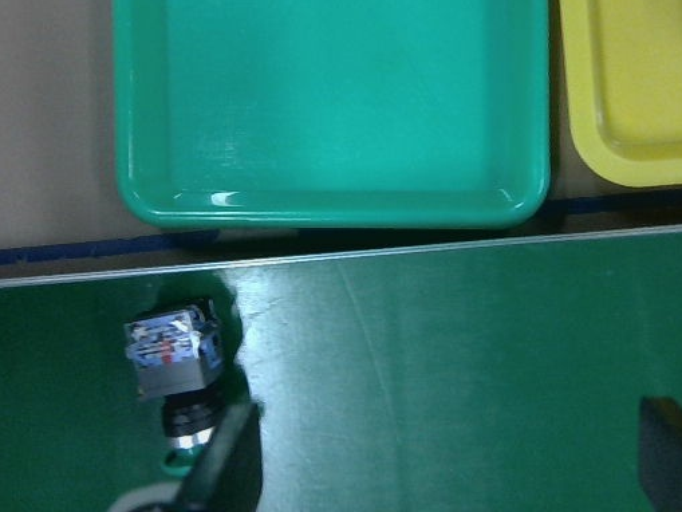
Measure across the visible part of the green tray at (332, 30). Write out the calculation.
True size: about 24.9 cm
Opposite edges: (115, 47), (547, 47)
Size in the image = 547 - 115 = 432 px
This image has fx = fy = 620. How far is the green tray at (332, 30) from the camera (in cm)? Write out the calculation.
Depth = focal length * true size / size in the image = 620 * 24.9 / 432 = 35.7 cm
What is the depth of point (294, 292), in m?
0.320
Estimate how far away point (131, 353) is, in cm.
31.3
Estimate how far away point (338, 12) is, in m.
0.379
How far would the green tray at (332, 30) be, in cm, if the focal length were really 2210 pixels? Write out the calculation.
Depth = focal length * true size / size in the image = 2210 * 24.9 / 432 = 127.4 cm
